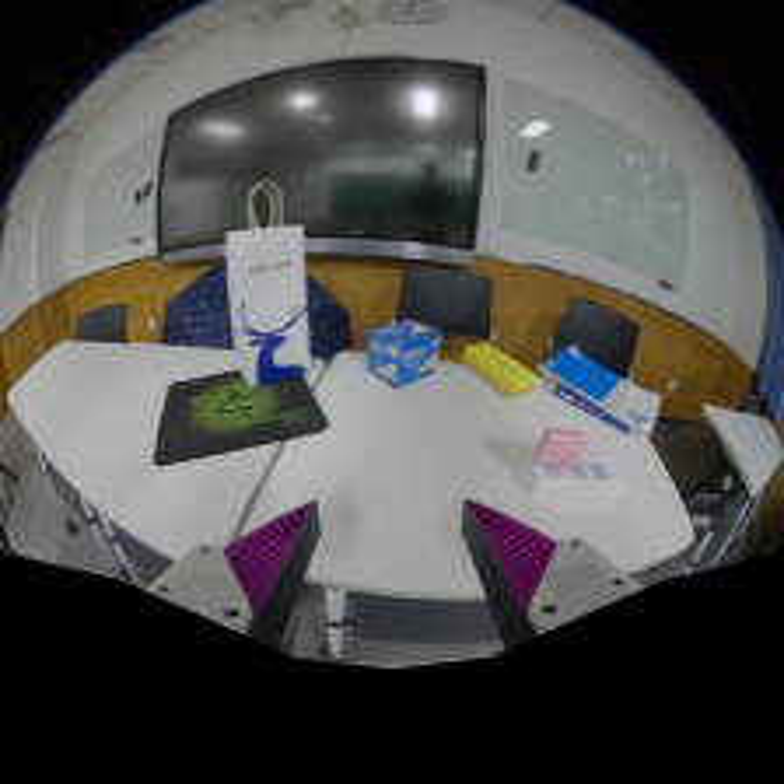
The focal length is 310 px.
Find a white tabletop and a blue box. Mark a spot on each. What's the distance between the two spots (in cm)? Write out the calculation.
White tabletop: at (404, 439), depth ≈ 46.0 cm
Blue box: at (404, 351), depth ≈ 54.1 cm
Difference across the image ≈ 14.3 cm
Depth difference = 54.1 - 46.0 = 8.1 cm
Straight-line distance = √(difference across the image² + depth difference²) = √(14.3² + 8.1²) = 16.4 cm
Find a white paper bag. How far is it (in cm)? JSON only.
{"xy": [271, 288], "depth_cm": 47.0}
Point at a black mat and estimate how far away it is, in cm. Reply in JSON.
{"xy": [236, 414], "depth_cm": 45.9}
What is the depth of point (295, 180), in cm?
117.9
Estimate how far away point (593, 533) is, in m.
0.311
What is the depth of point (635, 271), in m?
1.323
